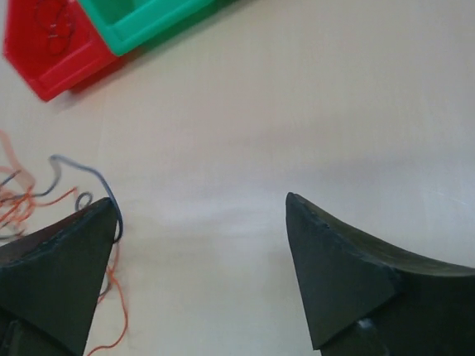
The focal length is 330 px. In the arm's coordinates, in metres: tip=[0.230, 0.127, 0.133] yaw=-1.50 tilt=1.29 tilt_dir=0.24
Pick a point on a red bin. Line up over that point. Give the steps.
Red bin: pixel (45, 76)
Spot straight below the gripper: (281, 234)
Offset right in the picture: about -0.239 m
Offset up in the picture: about 0.188 m
Picture right, in the arm's axes = (cos(yaw), sin(yaw)) = (cos(-1.50), sin(-1.50)) = (0.071, -0.997)
Picture up, in the arm's axes = (-sin(yaw), cos(yaw)) = (0.997, 0.071)
Move = offset right * picture right + offset up * picture up = -0.239 * (0.071, -0.997) + 0.188 * (0.997, 0.071) = (0.170, 0.252) m
New position = tip + move = (0.230, 0.127) + (0.170, 0.252) = (0.400, 0.379) m
Distance to move = sqrt(0.170^2 + 0.252^2) = 0.304 m
Lined up already (within 0.02 m)? 0.304 >= 0.02, so no
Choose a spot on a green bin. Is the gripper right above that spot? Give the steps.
Green bin: pixel (152, 31)
Spot straight below the gripper: (281, 234)
Offset right in the picture: about -0.098 m
Offset up in the picture: about 0.200 m
Picture right, in the arm's axes = (cos(yaw), sin(yaw)) = (cos(-1.50), sin(-1.50)) = (0.071, -0.997)
Picture up, in the arm's axes = (-sin(yaw), cos(yaw)) = (0.997, 0.071)
Move = offset right * picture right + offset up * picture up = -0.098 * (0.071, -0.997) + 0.200 * (0.997, 0.071) = (0.192, 0.112) m
New position = tip + move = (0.230, 0.127) + (0.192, 0.112) = (0.422, 0.239) m
Distance to move = sqrt(0.192^2 + 0.112^2) = 0.222 m
Lined up (within 0.02 m)? 0.222 >= 0.02, so no
